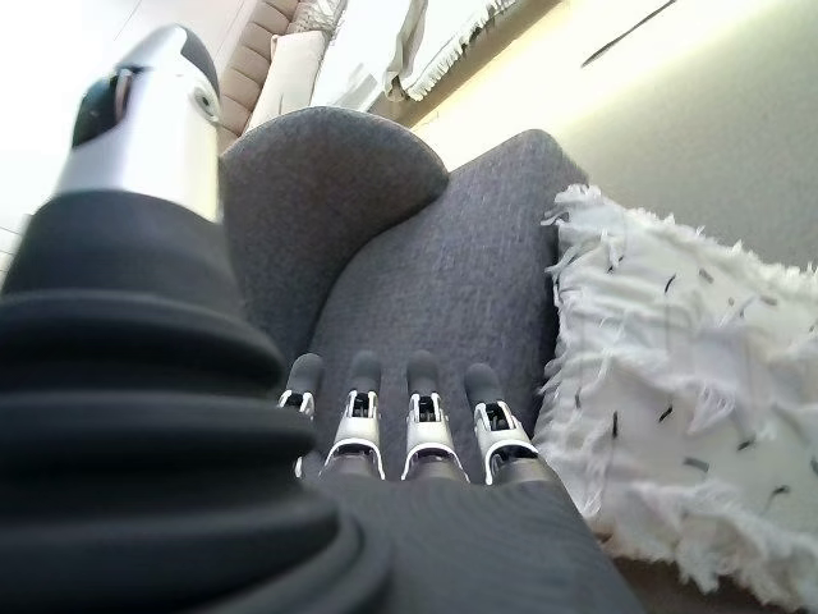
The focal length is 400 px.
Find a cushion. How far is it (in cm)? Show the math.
Location: (678, 425)
Endpoints: (676, 224), (676, 563)
Span in the image = 563 − 224 = 339 px
Actual span ≈ 34.0 cm
Distance = focal length × actual span / span in the image = 400 × 34.0 / 339 = 40.1 cm
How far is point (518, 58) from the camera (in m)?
1.21
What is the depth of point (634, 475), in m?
0.36
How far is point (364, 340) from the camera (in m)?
0.68
